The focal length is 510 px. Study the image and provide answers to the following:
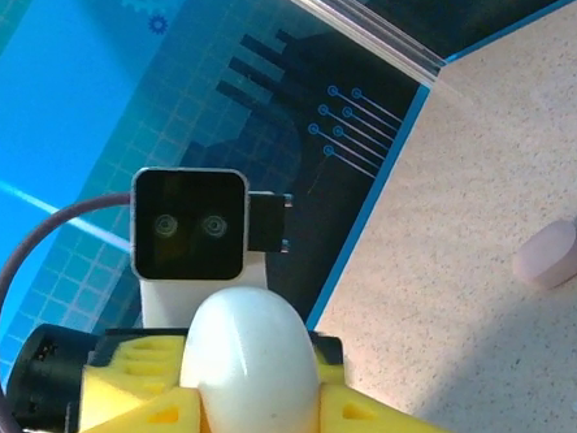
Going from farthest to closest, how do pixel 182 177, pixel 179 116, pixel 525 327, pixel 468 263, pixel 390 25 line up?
1. pixel 390 25
2. pixel 179 116
3. pixel 468 263
4. pixel 525 327
5. pixel 182 177

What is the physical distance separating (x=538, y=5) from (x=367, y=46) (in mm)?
273

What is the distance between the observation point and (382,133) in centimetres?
89.2

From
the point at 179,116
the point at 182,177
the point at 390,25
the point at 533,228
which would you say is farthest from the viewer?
the point at 390,25

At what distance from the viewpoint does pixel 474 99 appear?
2.268ft

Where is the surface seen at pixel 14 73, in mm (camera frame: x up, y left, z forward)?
(211, 403, 724)

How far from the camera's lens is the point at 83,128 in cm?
75.0

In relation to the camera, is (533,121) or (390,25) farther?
(390,25)

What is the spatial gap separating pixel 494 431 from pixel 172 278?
324 millimetres

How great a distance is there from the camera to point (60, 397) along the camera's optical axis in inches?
8.47

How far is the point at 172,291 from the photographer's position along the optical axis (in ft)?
0.620

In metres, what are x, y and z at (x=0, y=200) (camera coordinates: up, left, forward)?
(0.023, 0.422, 0.715)

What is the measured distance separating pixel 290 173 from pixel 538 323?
49.7 centimetres

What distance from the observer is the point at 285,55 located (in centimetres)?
84.3

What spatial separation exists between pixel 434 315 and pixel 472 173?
17.9 cm

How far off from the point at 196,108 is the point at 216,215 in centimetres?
64.9

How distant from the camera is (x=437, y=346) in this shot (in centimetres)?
50.6

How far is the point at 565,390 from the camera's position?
36.0 cm

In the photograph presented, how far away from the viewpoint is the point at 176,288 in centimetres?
18.8

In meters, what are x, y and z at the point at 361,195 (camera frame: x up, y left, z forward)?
(0.035, -0.123, 0.880)

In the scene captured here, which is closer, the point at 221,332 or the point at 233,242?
the point at 221,332

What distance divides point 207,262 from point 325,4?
74.7cm

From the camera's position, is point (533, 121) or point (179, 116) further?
point (179, 116)
